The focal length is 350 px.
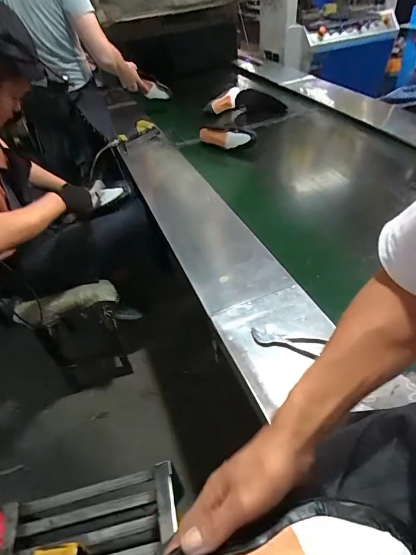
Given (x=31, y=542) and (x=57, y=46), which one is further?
(x=57, y=46)

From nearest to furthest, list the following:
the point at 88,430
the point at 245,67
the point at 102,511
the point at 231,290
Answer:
the point at 231,290
the point at 102,511
the point at 88,430
the point at 245,67

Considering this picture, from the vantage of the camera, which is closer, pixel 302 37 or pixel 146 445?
pixel 146 445

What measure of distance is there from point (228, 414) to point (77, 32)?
158.7 cm

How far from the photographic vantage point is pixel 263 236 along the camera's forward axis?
214.9 centimetres

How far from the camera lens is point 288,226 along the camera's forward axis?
215.0cm

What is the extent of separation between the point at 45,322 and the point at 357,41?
8.468ft

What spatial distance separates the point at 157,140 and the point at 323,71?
4.488ft

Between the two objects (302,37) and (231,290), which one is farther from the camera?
(302,37)

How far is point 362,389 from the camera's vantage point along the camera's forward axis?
13.75 inches

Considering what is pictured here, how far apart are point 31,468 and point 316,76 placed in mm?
2480

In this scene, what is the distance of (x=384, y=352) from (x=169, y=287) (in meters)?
1.087

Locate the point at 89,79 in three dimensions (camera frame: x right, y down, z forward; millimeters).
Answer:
(-495, -827, 1474)

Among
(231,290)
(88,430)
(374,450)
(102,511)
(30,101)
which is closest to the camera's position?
(374,450)

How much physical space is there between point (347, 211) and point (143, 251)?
1.403 metres

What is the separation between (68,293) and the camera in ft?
3.799

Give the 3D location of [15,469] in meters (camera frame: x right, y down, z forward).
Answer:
(-0.688, 0.686, 1.255)

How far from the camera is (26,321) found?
115.6 centimetres

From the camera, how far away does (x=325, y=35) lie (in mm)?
2361

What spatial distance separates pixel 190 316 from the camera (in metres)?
1.504

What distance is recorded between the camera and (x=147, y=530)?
2.951ft

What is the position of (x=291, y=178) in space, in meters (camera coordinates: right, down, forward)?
(0.452, -0.535, 1.899)

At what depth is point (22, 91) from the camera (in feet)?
3.576
